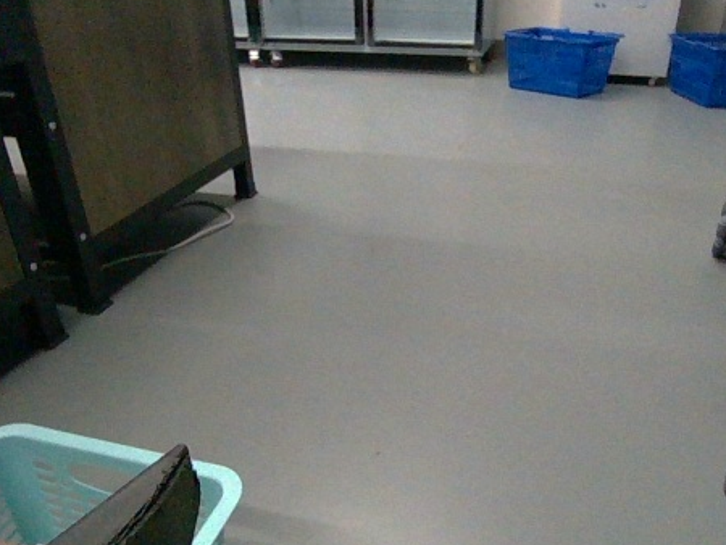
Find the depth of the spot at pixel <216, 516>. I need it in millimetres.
The depth is 561 mm.
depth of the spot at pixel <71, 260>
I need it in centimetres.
I'd say 122.1 cm.
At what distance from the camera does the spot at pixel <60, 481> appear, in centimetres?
About 63.3 cm from the camera.
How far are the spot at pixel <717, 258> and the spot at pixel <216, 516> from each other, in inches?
Just about 49.8 in.
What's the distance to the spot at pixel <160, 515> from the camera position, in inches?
The spot at pixel <160, 515> sits about 3.3 in away.
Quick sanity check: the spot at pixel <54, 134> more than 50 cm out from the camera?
Yes
